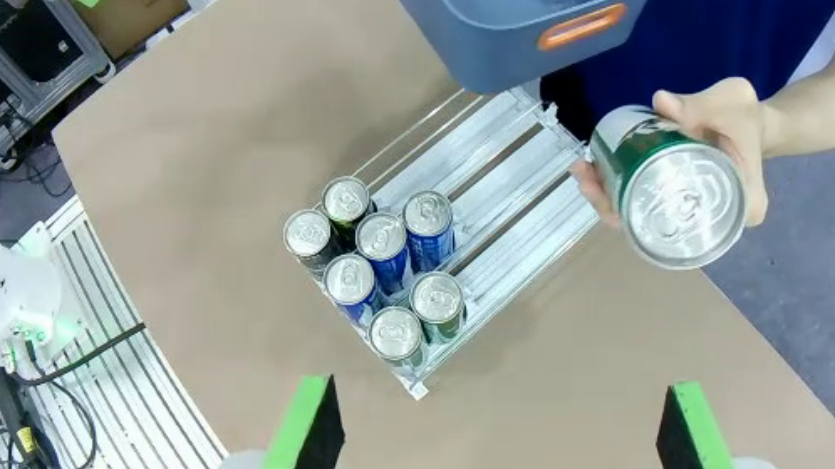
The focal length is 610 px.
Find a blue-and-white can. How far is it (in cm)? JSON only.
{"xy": [381, 231], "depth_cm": 60.0}
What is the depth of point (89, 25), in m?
1.63
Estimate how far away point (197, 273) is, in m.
0.72
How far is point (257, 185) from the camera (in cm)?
76.7
